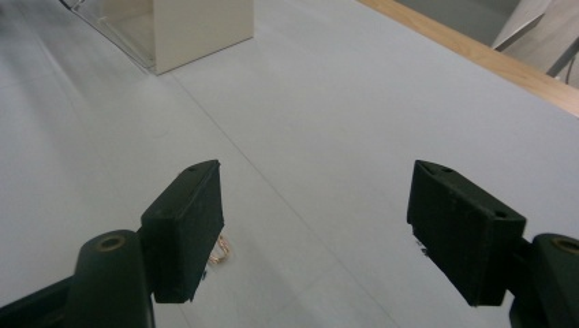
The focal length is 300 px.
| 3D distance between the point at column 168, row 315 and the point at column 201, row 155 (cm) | 11.6 |
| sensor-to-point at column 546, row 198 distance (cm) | 23.5 |
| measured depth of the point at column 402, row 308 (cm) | 17.9 |
